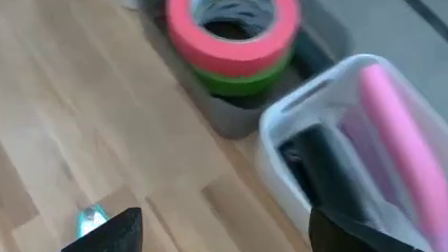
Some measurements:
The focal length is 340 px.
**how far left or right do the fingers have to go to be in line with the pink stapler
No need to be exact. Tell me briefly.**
6 inches right.

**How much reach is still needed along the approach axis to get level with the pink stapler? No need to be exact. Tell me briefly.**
Estimated 7 inches.

